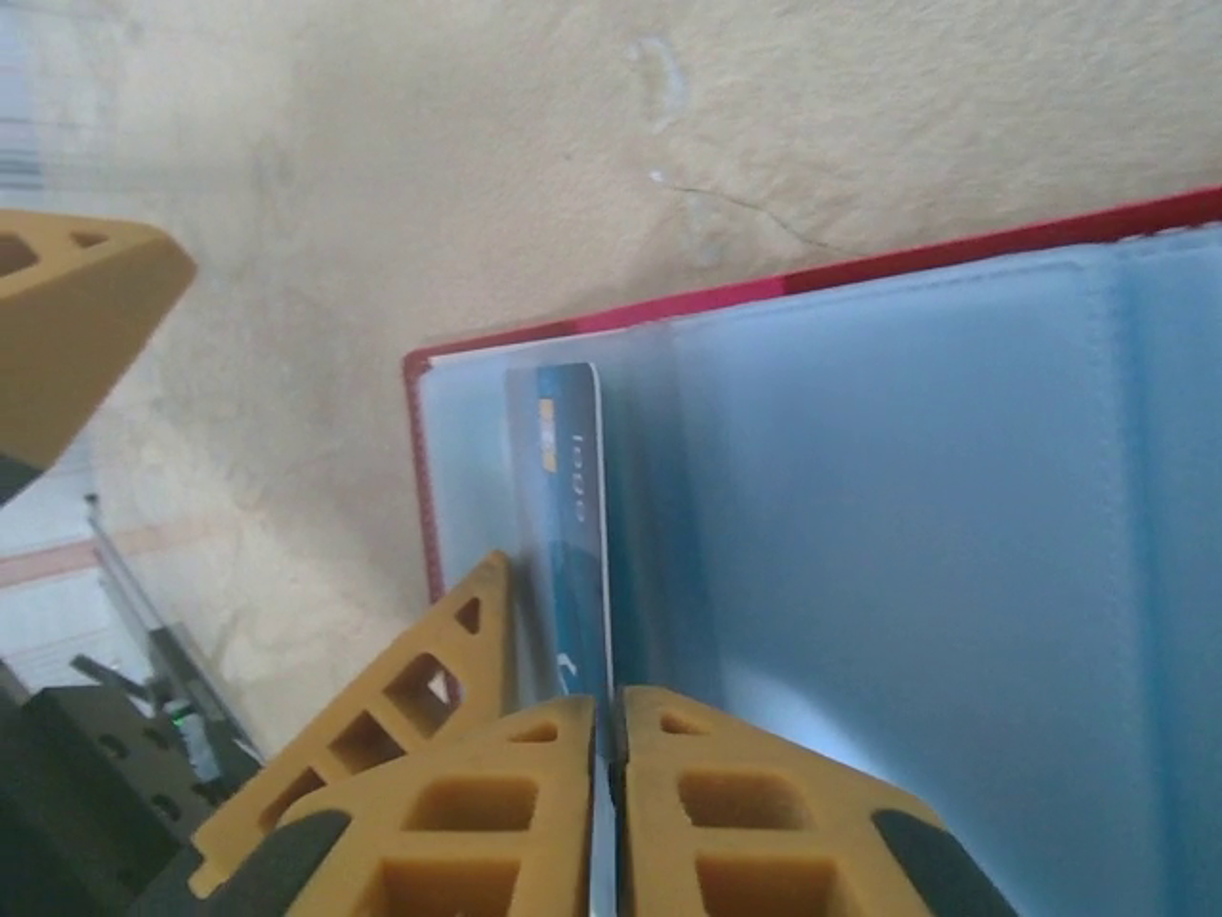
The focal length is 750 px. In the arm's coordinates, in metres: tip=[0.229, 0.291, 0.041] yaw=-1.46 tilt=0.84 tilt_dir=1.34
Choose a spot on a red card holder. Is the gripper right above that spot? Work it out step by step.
Red card holder: at (898, 497)
Where the gripper would land: (729, 663)
Offset right in the picture ≈ 0.023 m
Offset up in the picture ≈ 0.030 m
Picture right, in the arm's axes = (cos(yaw), sin(yaw)) = (cos(-1.46), sin(-1.46)) = (0.111, -0.994)
Picture up, in the arm's axes = (-sin(yaw), cos(yaw)) = (0.994, 0.111)
Move = offset right × picture right + offset up × picture up = 0.023 × (0.111, -0.994) + 0.030 × (0.994, 0.111) = (0.032, -0.020) m
Goal = tip + move = (0.229, 0.291) + (0.032, -0.020) = (0.261, 0.271) m
Length of the move = √(0.032² + (-0.020)²) = 0.038 m
Lined up (within 0.02 m)? 0.038 ≥ 0.02, so no
